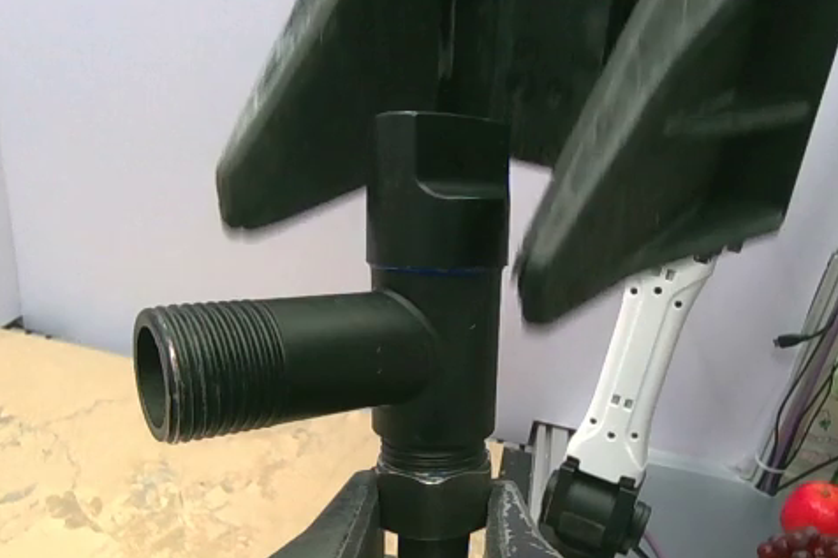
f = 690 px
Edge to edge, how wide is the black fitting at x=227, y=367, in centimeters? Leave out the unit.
1.9
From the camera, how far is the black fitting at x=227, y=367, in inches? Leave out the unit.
3.8
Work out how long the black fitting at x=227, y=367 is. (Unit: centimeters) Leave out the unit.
4.5
